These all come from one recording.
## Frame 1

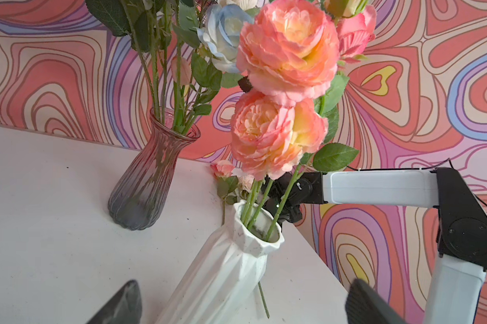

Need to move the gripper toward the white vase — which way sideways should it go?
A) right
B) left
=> B) left
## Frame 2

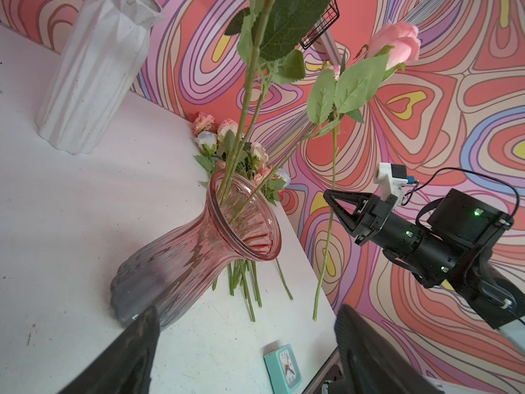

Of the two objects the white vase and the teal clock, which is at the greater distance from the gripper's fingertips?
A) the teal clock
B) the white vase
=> A) the teal clock
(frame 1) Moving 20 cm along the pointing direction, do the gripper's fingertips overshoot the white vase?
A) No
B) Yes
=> B) Yes
